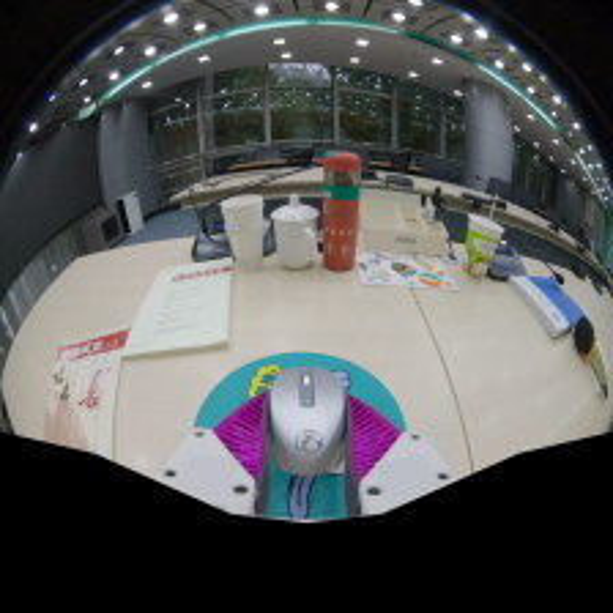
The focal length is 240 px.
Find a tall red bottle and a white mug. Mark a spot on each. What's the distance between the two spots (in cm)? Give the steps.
Tall red bottle: at (340, 214), depth ≈ 39.1 cm
White mug: at (294, 236), depth ≈ 41.2 cm
Offset across the image ≈ 8.8 cm
Depth offset = 41.2 - 39.1 = 2.1 cm
Total distance = √(offset across the image² + depth offset²) = √(8.8² + 2.1²) = 9.0 cm
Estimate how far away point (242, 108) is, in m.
3.332
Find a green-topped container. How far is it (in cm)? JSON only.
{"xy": [483, 247], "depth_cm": 37.9}
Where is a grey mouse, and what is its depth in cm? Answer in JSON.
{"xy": [305, 420], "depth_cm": 13.0}
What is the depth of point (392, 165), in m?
2.224
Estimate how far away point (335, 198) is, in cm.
37.7
